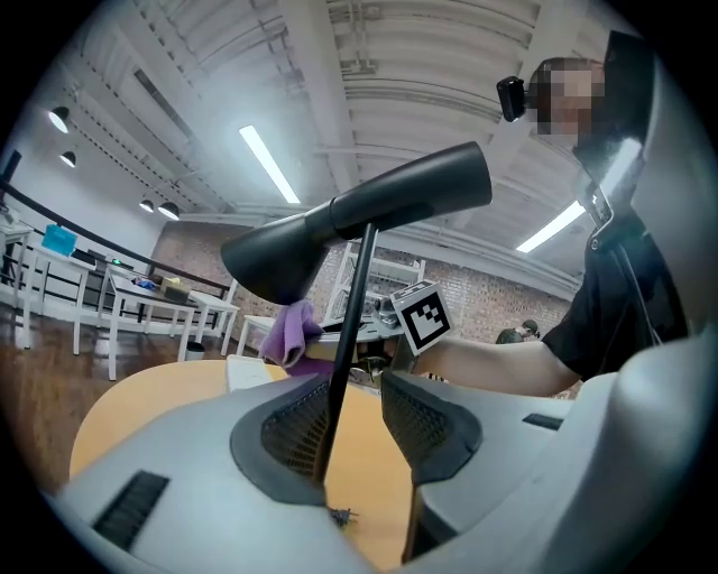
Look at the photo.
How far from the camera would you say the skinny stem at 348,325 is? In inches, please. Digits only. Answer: 4.6
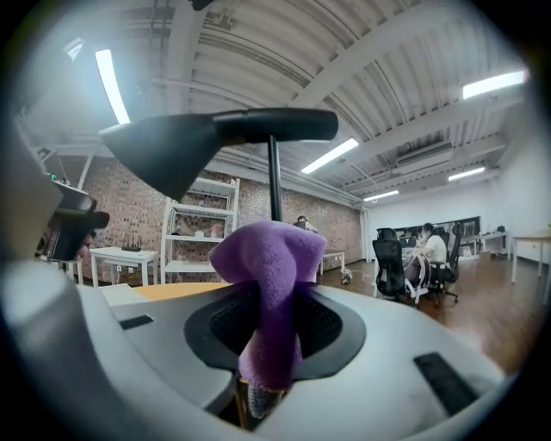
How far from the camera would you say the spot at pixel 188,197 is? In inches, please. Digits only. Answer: 79.7
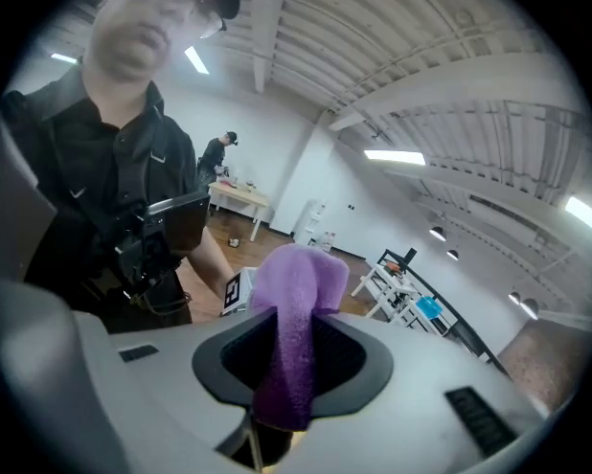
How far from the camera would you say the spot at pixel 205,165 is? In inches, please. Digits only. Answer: 72.0
